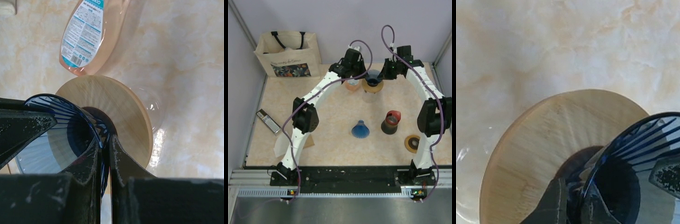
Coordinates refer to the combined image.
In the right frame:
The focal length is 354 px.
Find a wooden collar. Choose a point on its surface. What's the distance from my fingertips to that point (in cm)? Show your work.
Where the fingertips would meet: pixel (574, 192), depth: about 14.9 cm
Wooden collar: pixel (542, 146), depth: about 17.3 cm
Forward = object depth - fingertip depth = 17.3 - 14.9 = 2.4 cm
Right of the fingertips: about -1.6 cm
Down from the fingertips: about -1.9 cm
Total distance = sqrt(forward^2 + right^2 + down^2) = sqrt(2.4^2 + (-1.6)^2 + (-1.9)^2) = 3.5 cm
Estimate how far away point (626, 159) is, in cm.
17.4
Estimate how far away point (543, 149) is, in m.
0.17
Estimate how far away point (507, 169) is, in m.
0.17
